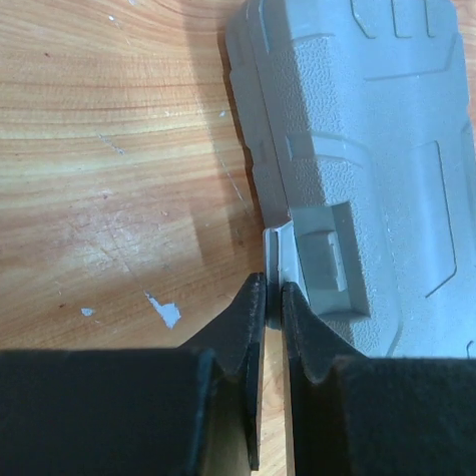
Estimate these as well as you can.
fingertips to the grey plastic tool case near <351, 84>: 8 cm
